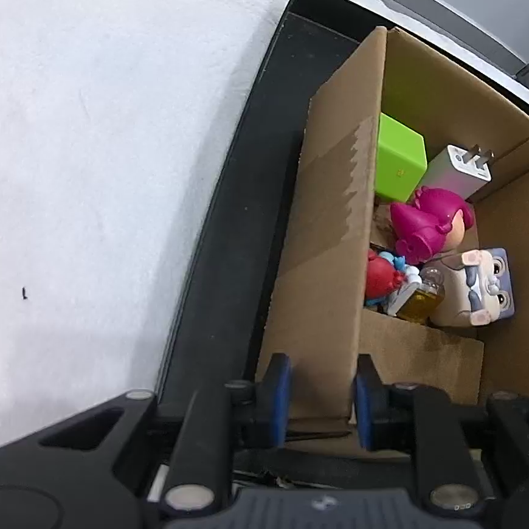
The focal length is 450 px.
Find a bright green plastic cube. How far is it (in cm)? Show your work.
Position in the image: (400, 160)
Endpoints: (398, 200), (404, 125)
Size in the image = sqrt((404 - 398)^2 + (200 - 125)^2) = 75 px
Real size ≈ 4.5 cm
Depth = focal length * real size / size in the image = 450 * 4.5 / 75 = 27.0 cm
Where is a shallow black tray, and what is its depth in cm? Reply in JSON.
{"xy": [214, 345], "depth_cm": 22.0}
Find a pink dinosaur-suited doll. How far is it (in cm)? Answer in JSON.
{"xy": [430, 227], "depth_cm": 25.5}
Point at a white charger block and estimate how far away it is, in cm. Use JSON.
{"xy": [457, 169], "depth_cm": 27.0}
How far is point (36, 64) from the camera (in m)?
0.219
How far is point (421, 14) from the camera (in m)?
1.305
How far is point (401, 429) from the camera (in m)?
0.098
